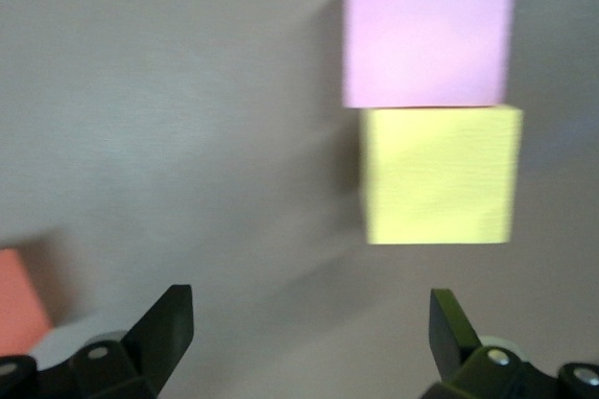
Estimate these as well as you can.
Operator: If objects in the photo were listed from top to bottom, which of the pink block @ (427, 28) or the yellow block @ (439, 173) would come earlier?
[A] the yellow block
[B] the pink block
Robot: B
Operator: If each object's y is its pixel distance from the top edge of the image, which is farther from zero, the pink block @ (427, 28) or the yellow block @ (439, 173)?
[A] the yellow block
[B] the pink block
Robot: A
